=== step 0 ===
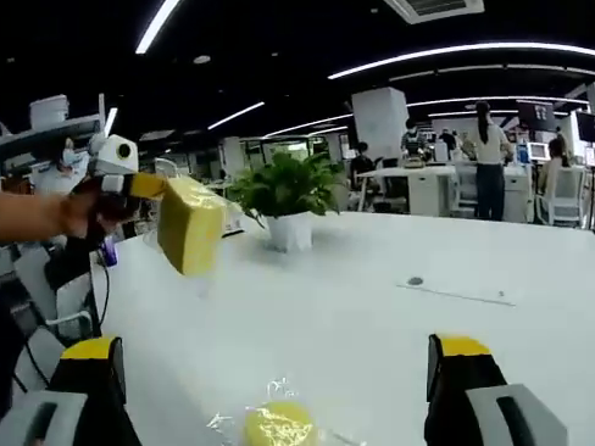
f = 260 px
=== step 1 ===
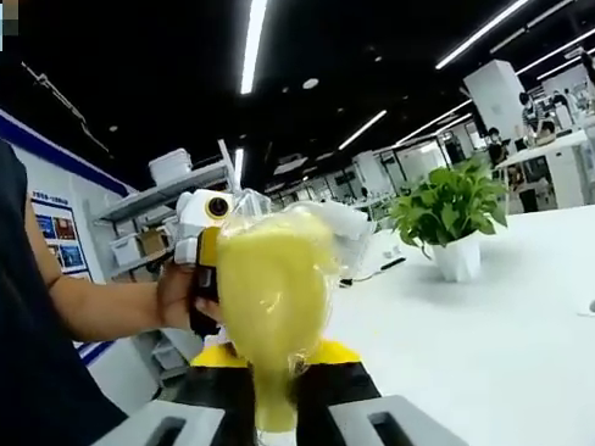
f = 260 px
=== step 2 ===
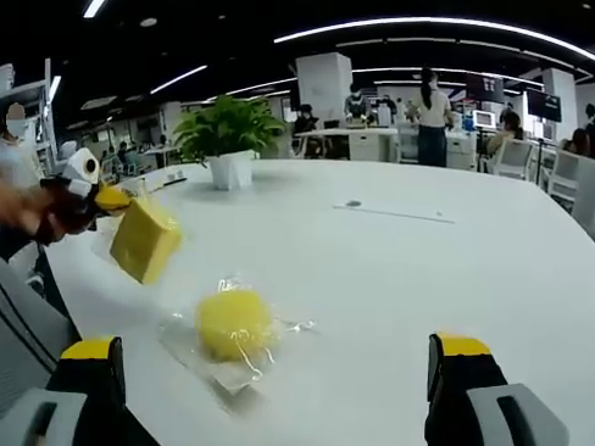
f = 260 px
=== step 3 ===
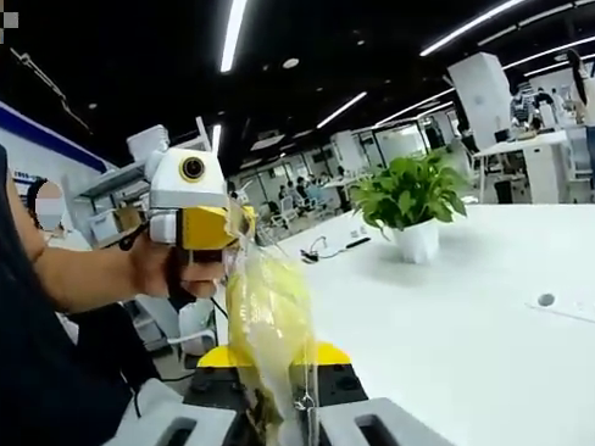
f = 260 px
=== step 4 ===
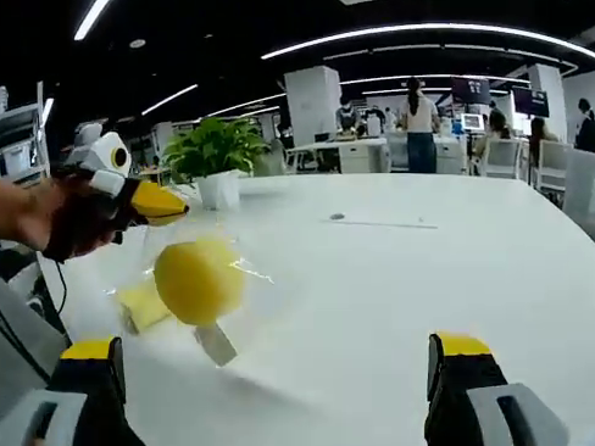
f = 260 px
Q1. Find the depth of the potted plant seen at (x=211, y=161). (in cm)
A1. 79.9

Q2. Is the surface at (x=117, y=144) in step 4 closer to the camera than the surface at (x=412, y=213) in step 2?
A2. yes

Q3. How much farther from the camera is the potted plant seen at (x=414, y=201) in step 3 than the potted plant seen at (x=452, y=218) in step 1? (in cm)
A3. 10.6

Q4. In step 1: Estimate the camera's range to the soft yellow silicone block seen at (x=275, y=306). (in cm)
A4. 8.2

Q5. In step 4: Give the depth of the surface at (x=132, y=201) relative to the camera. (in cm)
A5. 19.3

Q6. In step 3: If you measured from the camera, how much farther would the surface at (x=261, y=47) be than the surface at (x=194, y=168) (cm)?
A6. 225.2

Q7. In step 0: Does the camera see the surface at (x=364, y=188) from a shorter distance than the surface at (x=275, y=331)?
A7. no

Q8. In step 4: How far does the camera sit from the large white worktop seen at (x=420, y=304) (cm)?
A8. 29.6

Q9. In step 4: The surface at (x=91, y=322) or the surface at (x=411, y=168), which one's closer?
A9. surface at (x=91, y=322)

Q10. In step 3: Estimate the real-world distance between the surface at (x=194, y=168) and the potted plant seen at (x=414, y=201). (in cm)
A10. 57.8

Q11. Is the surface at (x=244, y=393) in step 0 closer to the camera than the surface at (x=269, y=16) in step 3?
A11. yes

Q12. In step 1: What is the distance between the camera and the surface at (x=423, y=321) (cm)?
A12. 53.8

